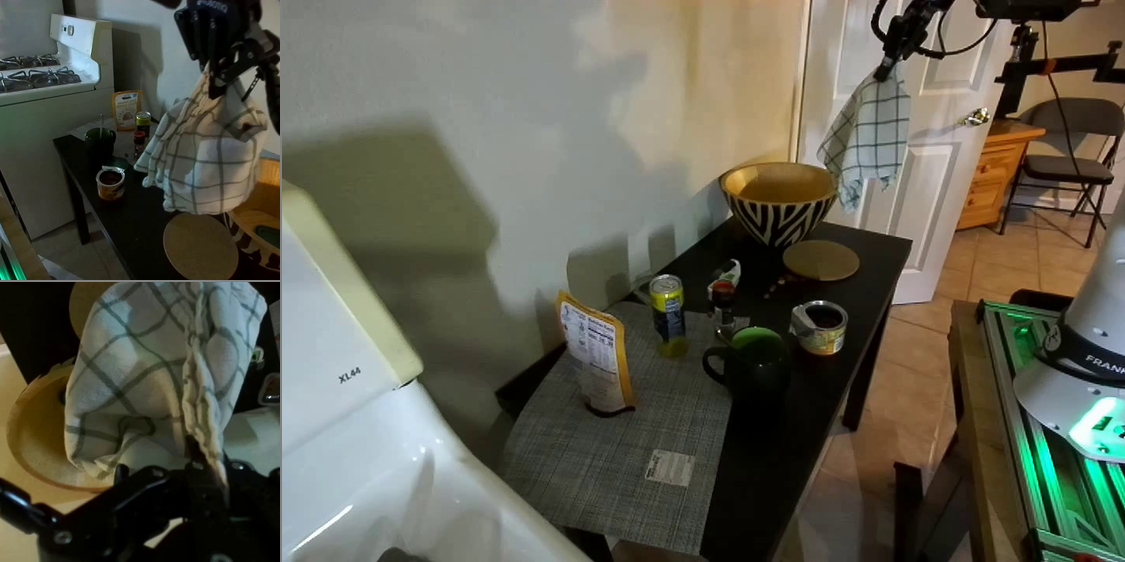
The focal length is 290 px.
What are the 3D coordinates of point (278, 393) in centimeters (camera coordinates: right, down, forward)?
(34.4, -7.0, 70.0)

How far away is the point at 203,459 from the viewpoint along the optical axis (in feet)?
0.442

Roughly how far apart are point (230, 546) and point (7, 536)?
62.1cm

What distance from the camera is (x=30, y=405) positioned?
0.448 meters

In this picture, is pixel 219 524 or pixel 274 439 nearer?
pixel 219 524

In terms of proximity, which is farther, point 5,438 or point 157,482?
point 5,438

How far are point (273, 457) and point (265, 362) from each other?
0.214 m

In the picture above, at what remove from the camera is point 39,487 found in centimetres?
66.3

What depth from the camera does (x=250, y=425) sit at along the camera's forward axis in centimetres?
69.2

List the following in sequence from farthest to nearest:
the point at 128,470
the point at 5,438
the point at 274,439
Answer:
the point at 5,438 → the point at 274,439 → the point at 128,470

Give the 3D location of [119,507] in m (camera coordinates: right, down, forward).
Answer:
(-0.007, 0.029, 0.098)

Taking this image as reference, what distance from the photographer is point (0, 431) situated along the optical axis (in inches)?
32.91

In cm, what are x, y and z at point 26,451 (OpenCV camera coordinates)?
(-19.7, 5.1, 50.3)

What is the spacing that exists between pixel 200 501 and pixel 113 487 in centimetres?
3.4

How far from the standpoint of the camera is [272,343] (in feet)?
2.022

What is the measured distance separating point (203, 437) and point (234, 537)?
6.8 centimetres

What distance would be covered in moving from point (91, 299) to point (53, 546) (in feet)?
1.432

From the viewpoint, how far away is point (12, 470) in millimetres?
717

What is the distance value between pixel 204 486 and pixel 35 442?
46.4 cm

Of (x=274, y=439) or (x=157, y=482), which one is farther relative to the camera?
(x=274, y=439)

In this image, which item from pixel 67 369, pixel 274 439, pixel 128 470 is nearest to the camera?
pixel 128 470

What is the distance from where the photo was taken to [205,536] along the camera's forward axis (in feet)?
0.248

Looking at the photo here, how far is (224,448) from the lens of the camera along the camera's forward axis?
2.177ft
